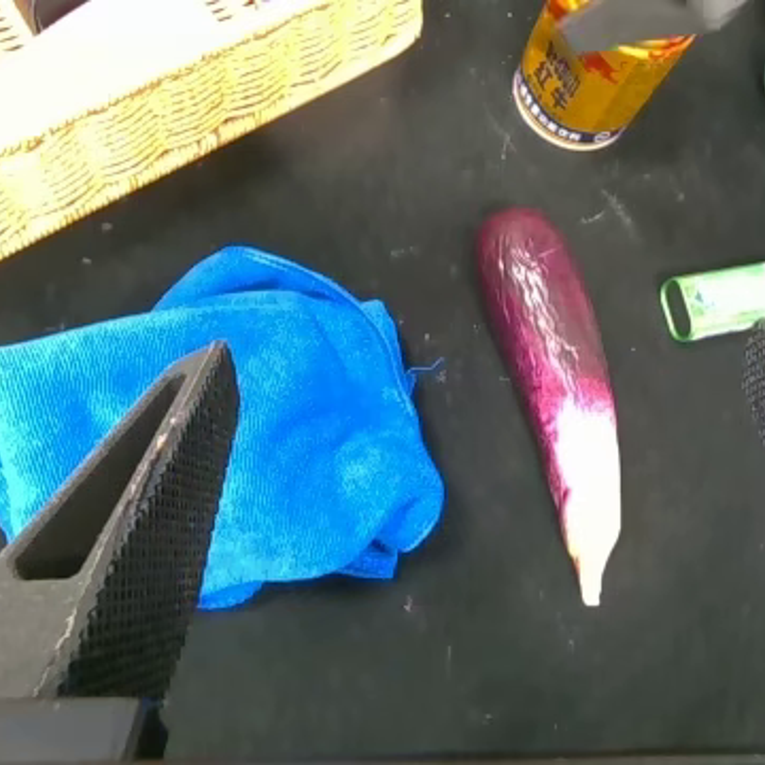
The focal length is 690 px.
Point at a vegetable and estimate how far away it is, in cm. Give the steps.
Position in the image: (545, 326)
Opposite edges: (506, 210), (615, 539)
Span in pixels = sqrt((615 - 506)^2 + (539 - 210)^2) = 347 px
Actual span: about 14.9 cm
Distance = focal length * actual span / span in pixels = 690 * 14.9 / 347 = 29.6 cm
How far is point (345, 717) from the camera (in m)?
0.26
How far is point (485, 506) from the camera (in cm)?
29.6
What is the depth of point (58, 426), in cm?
21.4
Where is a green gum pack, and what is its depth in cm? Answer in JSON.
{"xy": [715, 300], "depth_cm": 33.1}
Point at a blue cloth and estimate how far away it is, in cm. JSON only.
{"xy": [332, 496], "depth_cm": 24.0}
